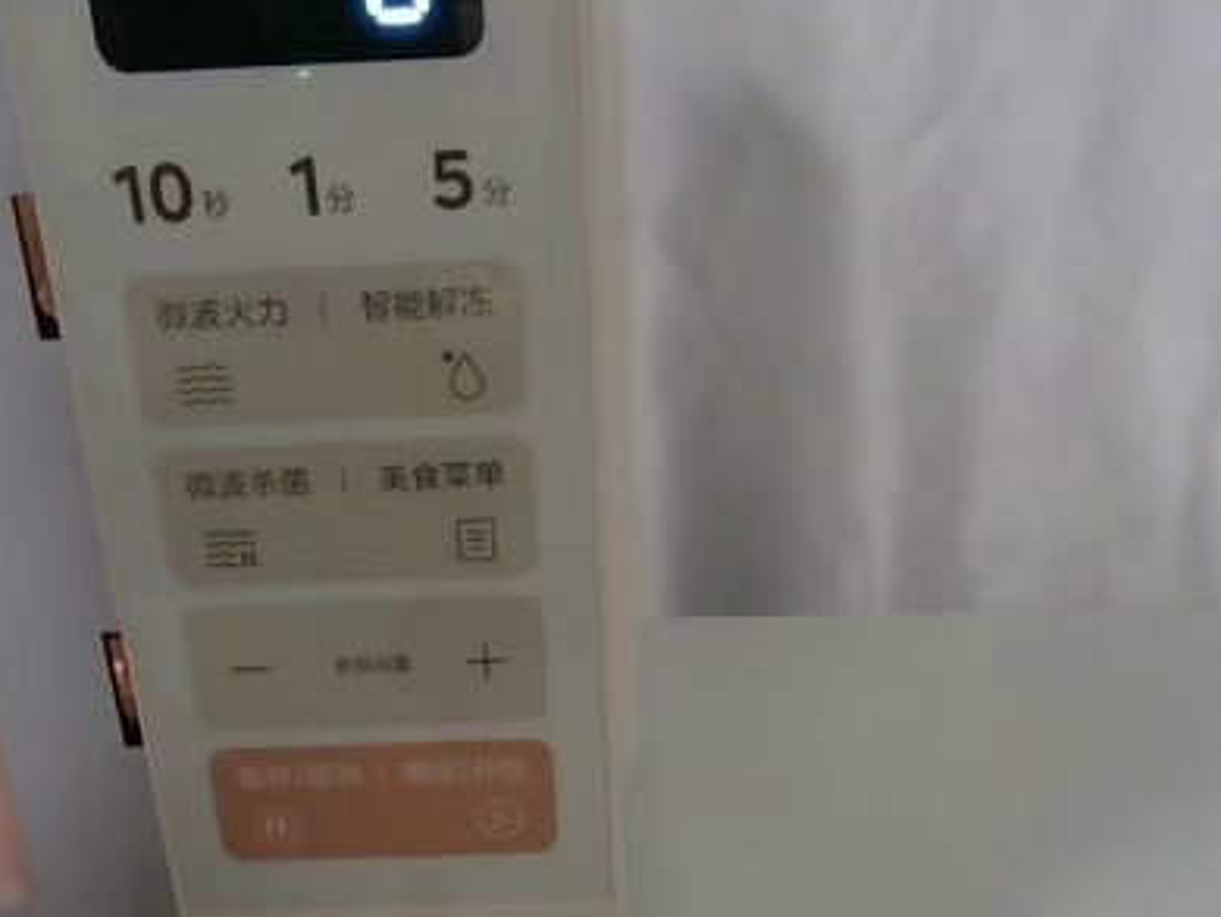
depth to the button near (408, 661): 203 millimetres.
